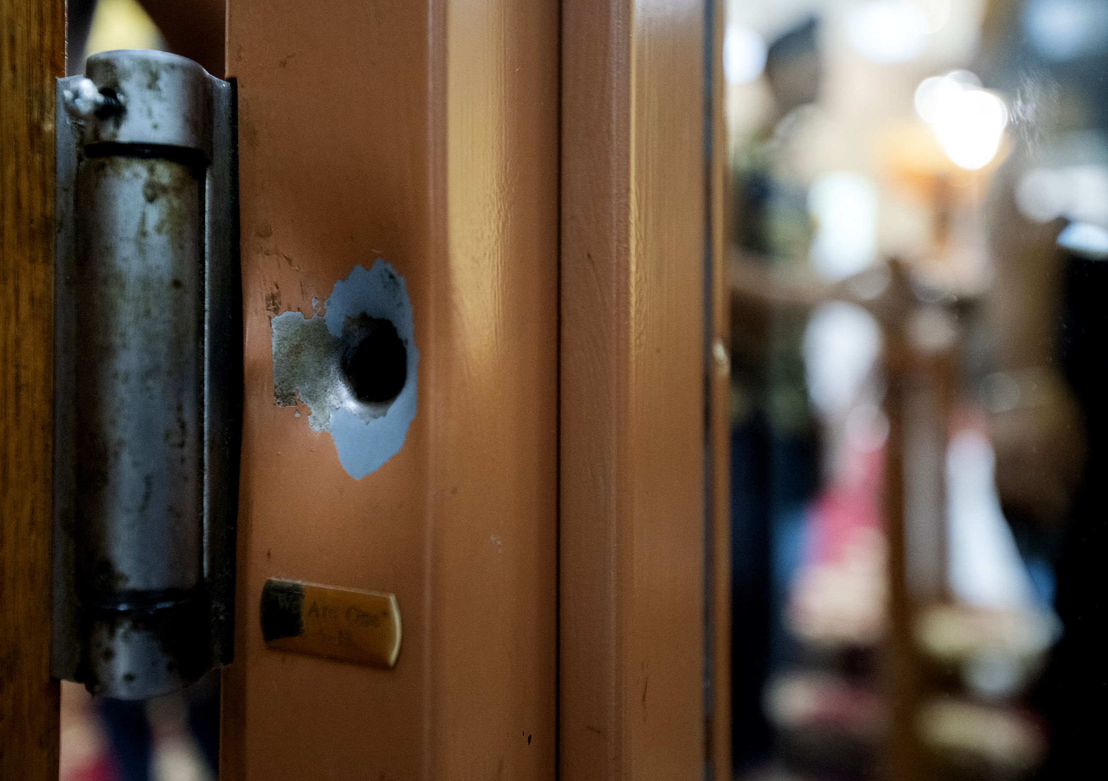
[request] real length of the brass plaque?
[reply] 2.8 cm
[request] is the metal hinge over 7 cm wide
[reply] No
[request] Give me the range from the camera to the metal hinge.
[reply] 16.6 cm
